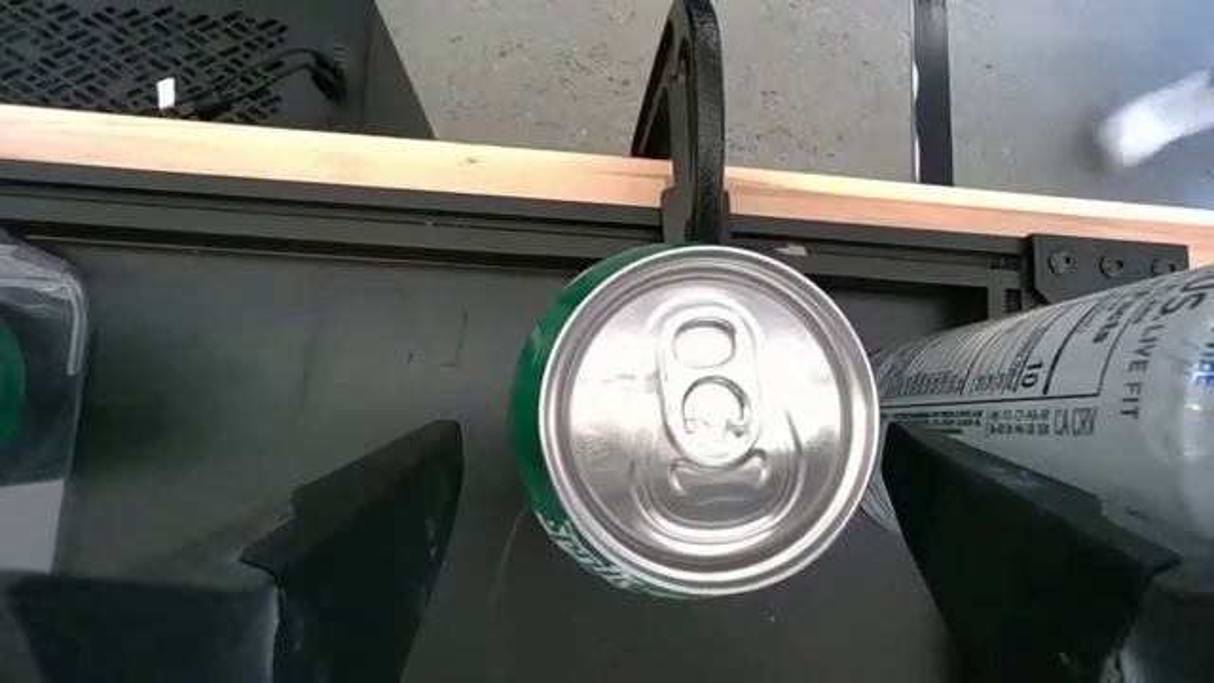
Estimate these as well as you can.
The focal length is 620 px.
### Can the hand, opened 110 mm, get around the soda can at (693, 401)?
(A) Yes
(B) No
A

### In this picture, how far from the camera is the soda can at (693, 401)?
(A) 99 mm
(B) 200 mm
A

